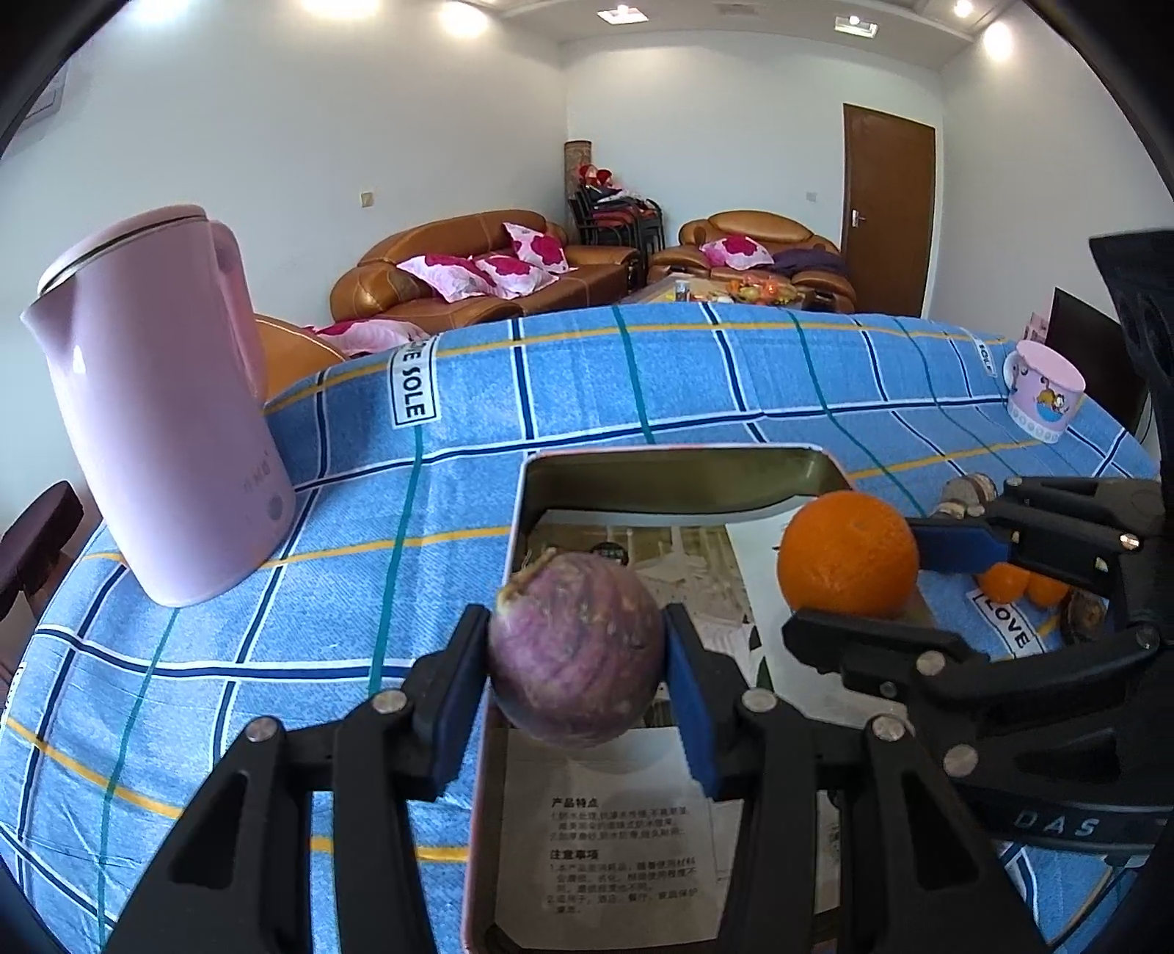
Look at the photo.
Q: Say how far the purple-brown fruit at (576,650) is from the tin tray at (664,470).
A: I get 13.6 cm.
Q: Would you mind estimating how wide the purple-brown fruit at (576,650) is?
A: The purple-brown fruit at (576,650): about 4.0 cm.
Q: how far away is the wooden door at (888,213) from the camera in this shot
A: Maybe 259.4 cm.
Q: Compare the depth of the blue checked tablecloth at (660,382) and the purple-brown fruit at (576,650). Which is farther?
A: The blue checked tablecloth is the more distant one.
